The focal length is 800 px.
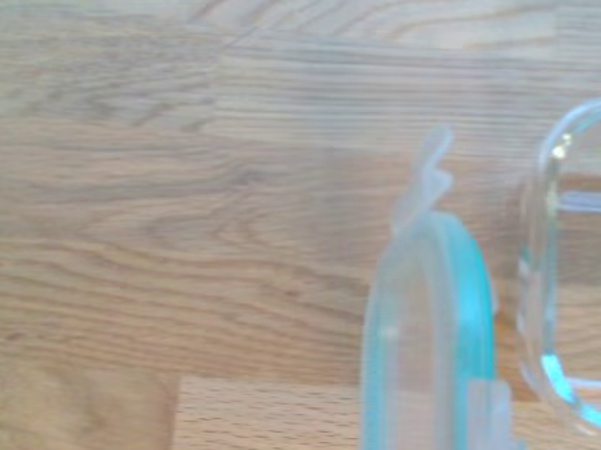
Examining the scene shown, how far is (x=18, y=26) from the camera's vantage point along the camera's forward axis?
0.34 m

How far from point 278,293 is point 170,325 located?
0.150ft

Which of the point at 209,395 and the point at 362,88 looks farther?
the point at 362,88

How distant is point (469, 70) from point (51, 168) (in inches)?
7.34

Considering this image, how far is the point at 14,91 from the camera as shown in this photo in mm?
335

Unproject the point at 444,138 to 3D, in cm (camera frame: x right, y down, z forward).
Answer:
(6.3, -3.8, 35.2)

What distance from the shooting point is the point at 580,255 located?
34.8cm

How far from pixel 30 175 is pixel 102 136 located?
33mm

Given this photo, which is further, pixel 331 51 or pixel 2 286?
pixel 331 51

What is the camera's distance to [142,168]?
335mm

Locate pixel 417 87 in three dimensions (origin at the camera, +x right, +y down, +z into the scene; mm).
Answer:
(52, -61, 355)

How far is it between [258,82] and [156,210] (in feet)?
0.23

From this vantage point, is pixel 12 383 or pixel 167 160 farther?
pixel 167 160

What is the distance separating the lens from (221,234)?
334mm

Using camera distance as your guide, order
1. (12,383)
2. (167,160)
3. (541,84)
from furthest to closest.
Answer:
(541,84) > (167,160) > (12,383)

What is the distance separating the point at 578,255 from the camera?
1.140 feet

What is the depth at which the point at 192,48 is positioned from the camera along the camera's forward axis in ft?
1.14

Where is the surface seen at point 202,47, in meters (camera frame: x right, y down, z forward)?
(-0.043, -0.077, 0.347)

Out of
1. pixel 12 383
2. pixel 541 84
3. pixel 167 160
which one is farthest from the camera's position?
pixel 541 84

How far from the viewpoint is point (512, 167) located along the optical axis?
353 millimetres

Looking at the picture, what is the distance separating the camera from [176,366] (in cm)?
32.2

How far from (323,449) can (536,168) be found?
152mm

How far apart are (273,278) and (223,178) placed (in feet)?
0.15
